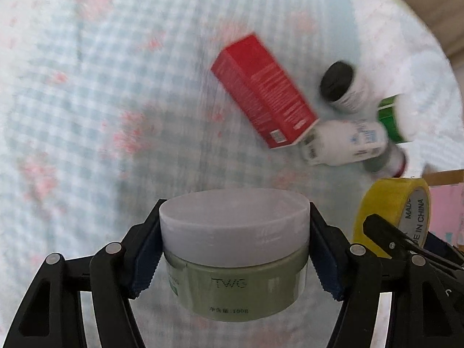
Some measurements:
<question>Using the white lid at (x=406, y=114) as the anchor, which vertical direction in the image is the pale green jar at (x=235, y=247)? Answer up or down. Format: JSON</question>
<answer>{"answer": "down"}</answer>
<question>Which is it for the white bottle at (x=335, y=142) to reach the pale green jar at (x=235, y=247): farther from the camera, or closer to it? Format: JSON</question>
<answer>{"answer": "closer"}</answer>
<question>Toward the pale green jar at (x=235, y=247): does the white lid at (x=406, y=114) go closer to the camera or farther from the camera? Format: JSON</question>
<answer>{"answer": "closer"}</answer>
